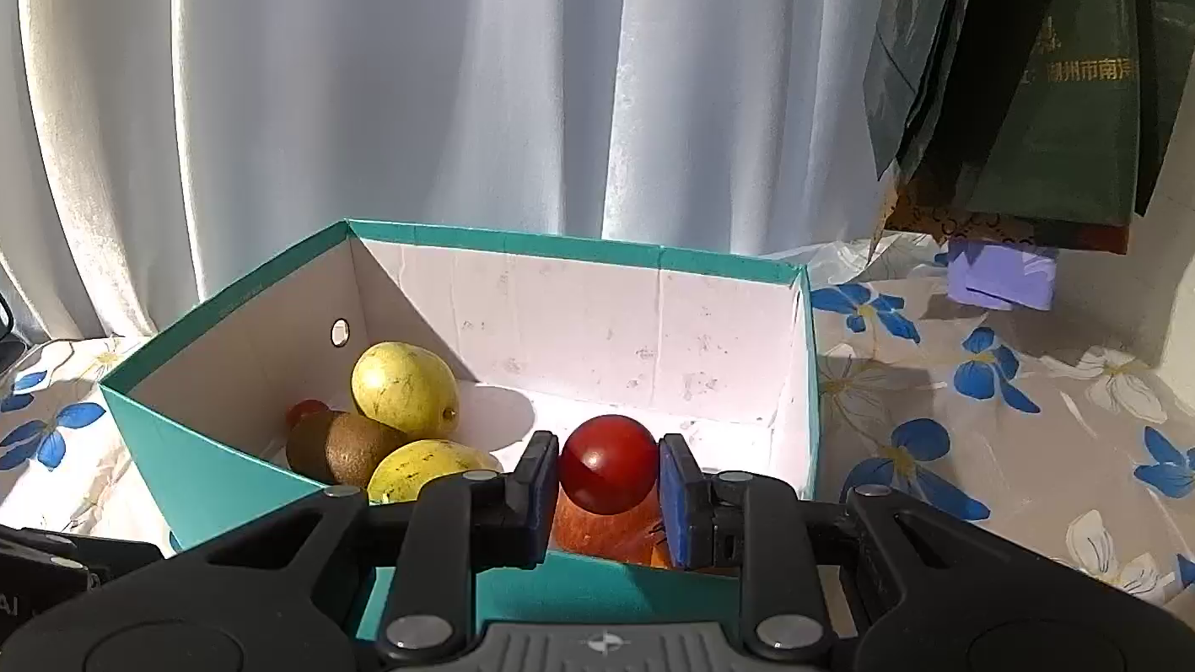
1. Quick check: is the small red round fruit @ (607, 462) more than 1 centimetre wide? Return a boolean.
true
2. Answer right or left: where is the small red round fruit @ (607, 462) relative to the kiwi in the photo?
right
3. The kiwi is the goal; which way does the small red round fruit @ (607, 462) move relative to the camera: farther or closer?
farther
